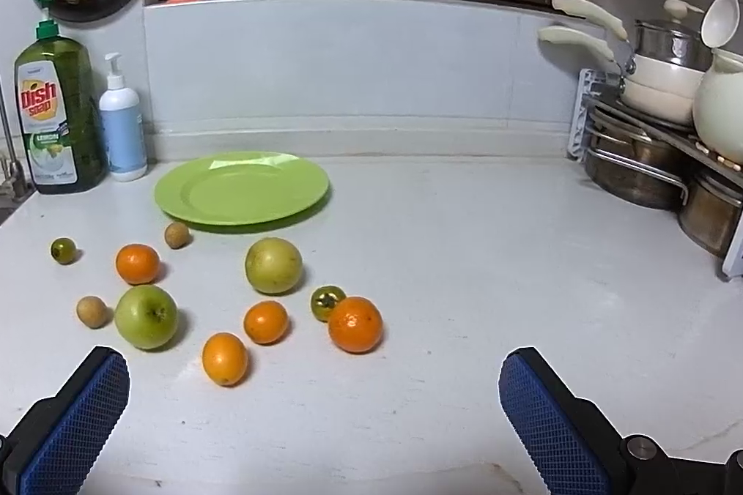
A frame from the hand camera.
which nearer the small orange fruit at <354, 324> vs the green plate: The small orange fruit.
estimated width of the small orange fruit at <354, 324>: 4.0cm.
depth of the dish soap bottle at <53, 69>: 51.0cm.
